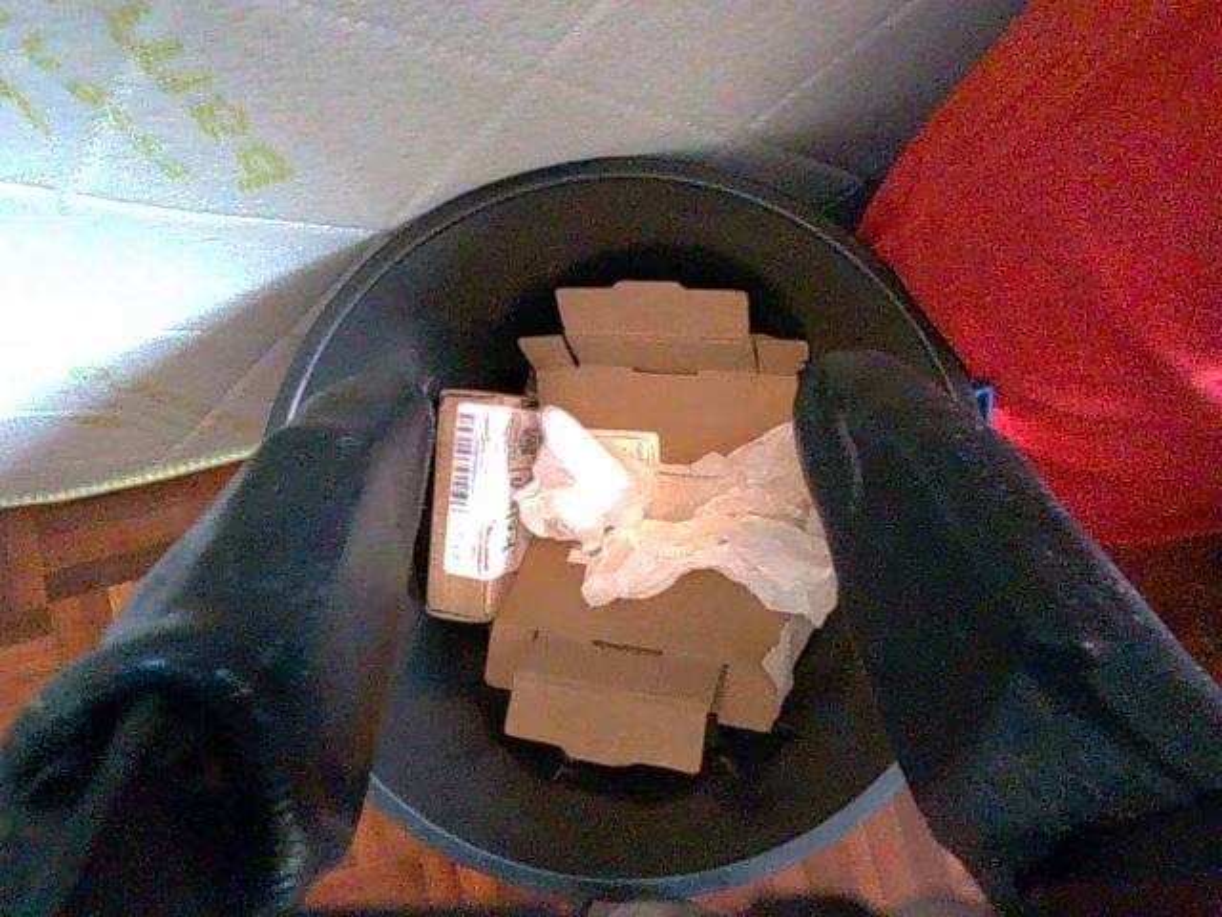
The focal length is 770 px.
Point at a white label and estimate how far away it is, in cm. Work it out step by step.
Pixel: (499, 438)
Endpoints: (479, 579), (501, 405)
Size in the image = √((501 − 479)² + (579 − 405)²) = 175 px
True size ≈ 9.4 cm
Distance from the camera = focal length × true size ÷ size in the image = 770 × 9.4 ÷ 175 = 41.4 cm
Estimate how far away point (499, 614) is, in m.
0.426
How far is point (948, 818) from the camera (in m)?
0.068
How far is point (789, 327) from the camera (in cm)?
35.9
